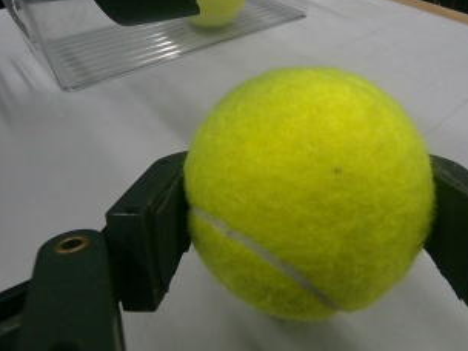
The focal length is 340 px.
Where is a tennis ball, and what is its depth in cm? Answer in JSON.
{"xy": [310, 187], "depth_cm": 5.5}
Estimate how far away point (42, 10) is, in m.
0.200
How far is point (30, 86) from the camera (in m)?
0.232
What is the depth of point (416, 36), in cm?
32.7
